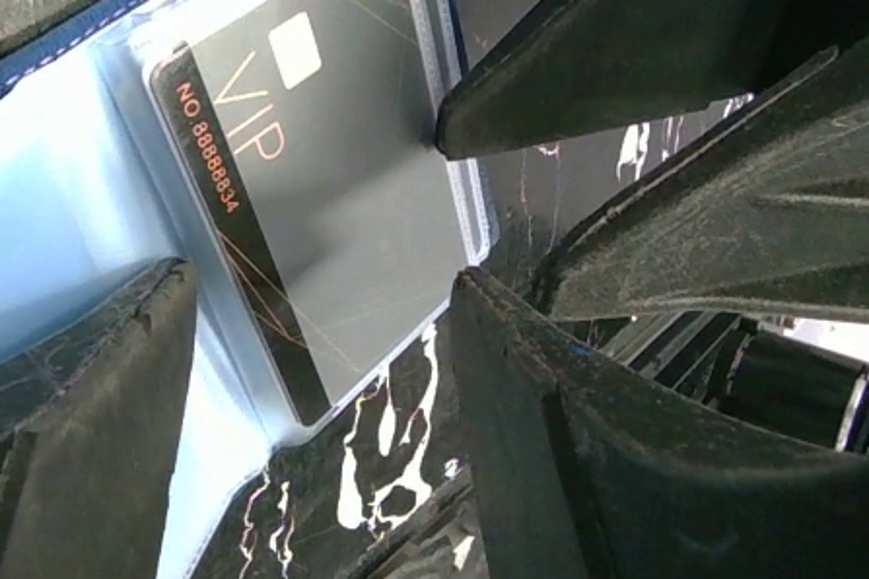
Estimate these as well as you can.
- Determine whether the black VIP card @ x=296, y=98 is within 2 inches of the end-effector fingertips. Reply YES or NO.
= YES.
